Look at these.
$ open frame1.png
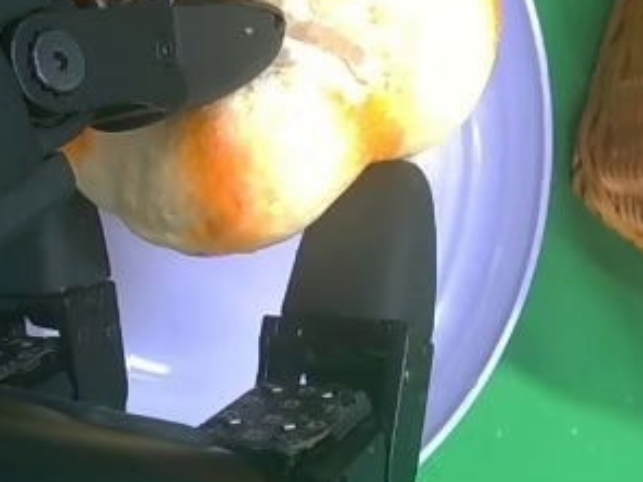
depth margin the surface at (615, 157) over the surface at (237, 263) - 0.044 meters
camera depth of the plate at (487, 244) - 0.250 meters
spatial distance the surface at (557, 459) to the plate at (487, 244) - 0.098 meters
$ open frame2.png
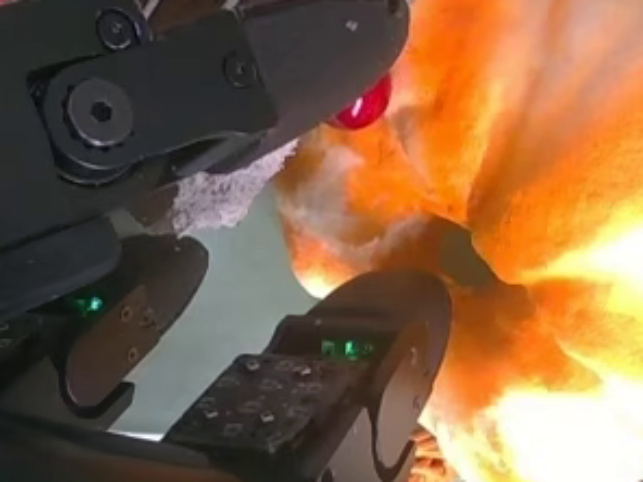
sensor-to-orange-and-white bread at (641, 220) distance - 0.125 meters
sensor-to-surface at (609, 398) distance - 0.144 meters
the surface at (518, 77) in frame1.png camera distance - 0.244 meters
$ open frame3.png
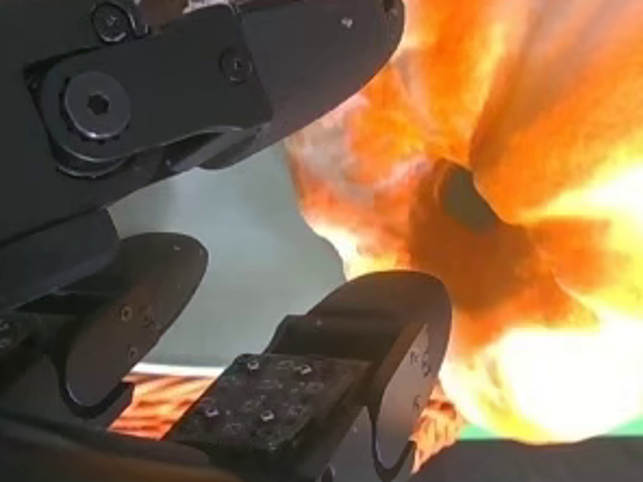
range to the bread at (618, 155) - 0.131 meters
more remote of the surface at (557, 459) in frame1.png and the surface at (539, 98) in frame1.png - the surface at (557, 459) in frame1.png
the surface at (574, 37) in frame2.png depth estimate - 0.130 meters
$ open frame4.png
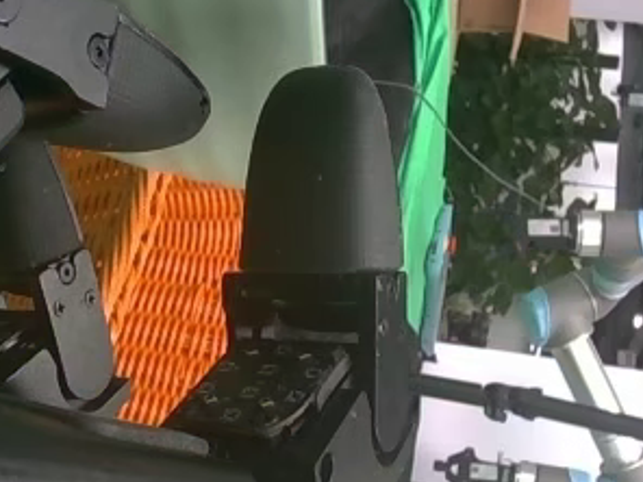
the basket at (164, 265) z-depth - 0.528 meters
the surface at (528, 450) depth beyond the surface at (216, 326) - 1.484 meters
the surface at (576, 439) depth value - 1.997 meters
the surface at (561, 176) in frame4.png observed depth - 4.782 meters
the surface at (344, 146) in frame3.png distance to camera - 0.165 meters
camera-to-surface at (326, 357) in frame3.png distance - 0.116 meters
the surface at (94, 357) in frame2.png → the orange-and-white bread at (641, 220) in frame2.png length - 0.081 meters
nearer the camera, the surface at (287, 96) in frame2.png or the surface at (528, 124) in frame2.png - the surface at (287, 96) in frame2.png
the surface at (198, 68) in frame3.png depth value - 0.087 meters
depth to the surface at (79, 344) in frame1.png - 0.159 meters
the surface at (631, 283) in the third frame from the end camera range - 0.133 meters
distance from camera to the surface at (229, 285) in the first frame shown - 0.223 meters
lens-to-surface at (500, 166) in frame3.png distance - 0.142 meters
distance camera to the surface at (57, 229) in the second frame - 0.078 meters
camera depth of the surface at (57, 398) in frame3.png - 0.110 meters
